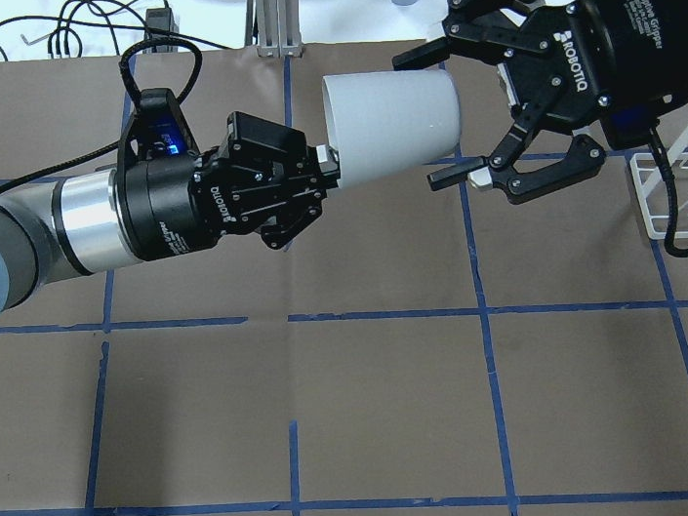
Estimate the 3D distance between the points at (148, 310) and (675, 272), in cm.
68.6
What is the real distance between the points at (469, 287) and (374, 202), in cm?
17.9
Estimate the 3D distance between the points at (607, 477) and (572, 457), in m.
0.041
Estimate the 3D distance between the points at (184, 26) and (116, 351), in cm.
66.5
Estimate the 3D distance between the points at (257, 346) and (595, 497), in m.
0.432
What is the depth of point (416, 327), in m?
0.868
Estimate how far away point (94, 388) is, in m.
0.861
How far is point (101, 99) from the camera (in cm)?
104.3
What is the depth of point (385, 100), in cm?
43.7
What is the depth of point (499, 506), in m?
0.773
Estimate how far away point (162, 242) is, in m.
0.504
